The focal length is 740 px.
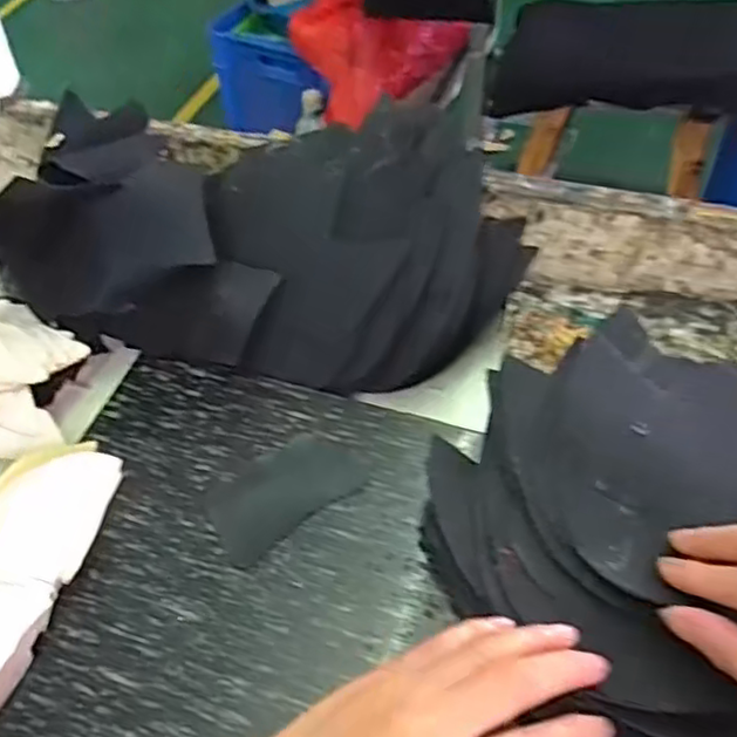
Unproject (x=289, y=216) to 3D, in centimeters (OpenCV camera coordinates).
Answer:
(-5.1, -9.5, 47.8)

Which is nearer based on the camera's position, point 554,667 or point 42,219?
point 554,667

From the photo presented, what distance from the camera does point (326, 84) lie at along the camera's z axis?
1780 millimetres

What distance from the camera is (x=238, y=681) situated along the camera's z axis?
0.356m

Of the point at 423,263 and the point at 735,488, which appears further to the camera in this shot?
the point at 423,263

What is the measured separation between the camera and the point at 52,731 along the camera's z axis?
13.23 inches

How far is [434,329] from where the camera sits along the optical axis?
1.570 ft

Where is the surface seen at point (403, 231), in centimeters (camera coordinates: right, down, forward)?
(2.0, -8.2, 46.9)

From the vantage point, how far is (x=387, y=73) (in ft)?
5.646

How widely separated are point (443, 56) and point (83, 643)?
1.677m

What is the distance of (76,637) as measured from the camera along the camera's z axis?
0.369 m

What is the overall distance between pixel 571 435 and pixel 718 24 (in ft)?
3.545

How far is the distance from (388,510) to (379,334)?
0.114 metres

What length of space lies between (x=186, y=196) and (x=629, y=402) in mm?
281

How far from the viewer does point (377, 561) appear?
0.401 m

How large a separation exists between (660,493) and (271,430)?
0.222 meters

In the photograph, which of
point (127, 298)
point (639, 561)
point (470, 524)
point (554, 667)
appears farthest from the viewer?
point (127, 298)

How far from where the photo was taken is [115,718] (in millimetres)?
341

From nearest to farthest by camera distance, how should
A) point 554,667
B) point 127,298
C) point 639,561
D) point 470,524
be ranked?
1. point 554,667
2. point 639,561
3. point 470,524
4. point 127,298

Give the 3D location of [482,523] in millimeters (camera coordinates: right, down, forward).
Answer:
(58, 81, 388)

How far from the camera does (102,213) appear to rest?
1.533 feet

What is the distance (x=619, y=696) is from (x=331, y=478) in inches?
7.43

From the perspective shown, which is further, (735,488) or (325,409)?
(325,409)
